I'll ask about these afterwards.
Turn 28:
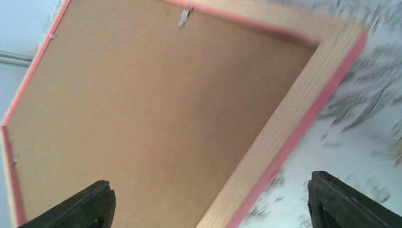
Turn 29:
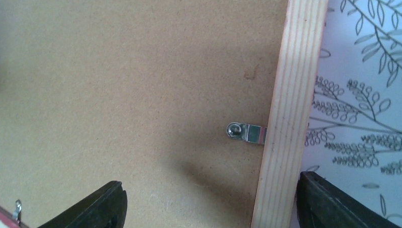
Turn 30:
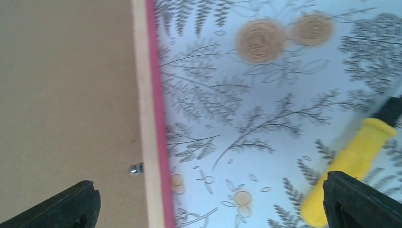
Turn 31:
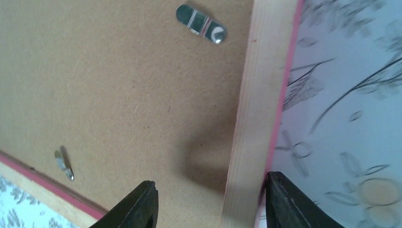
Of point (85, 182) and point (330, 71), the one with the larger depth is point (85, 182).
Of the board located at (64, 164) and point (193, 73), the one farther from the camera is the board located at (64, 164).
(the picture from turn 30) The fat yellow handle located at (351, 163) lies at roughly 5.6 inches from the camera.
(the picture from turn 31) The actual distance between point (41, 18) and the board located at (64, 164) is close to 4.5 inches.
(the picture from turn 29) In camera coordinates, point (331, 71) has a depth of 3.7 inches.
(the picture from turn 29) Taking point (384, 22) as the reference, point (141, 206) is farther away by 2.1 inches.
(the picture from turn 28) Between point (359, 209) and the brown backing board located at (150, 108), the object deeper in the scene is the brown backing board located at (150, 108).
